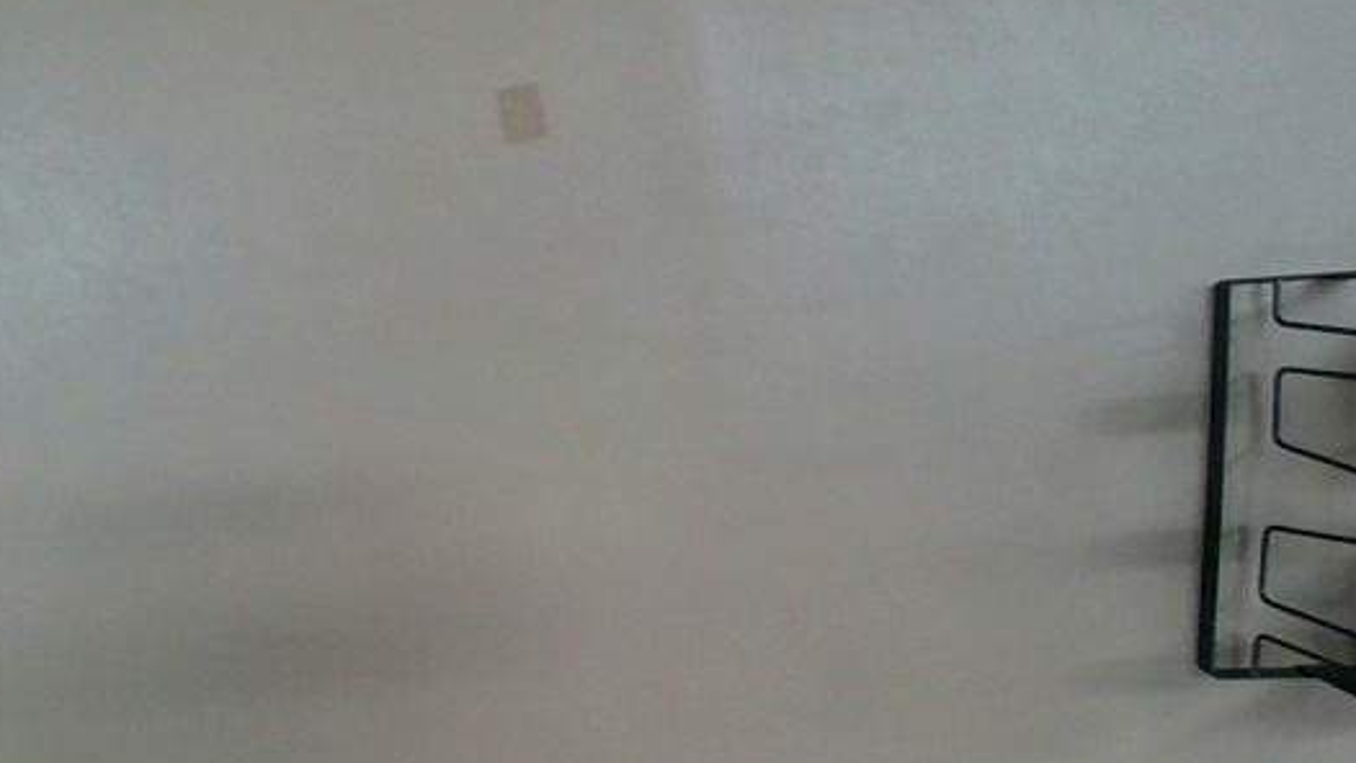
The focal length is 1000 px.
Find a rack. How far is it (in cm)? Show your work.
Position in the image: (1279, 589)
Opposite edges: (1279, 277), (1279, 676)
Apparent size = 676 - 277 = 399 px
True size ≈ 22.8 cm
Depth = focal length * true size / apparent size = 1000 * 22.8 / 399 = 57.1 cm
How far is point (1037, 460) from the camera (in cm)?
56.0
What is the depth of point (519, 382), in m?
0.568
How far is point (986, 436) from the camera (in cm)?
56.0
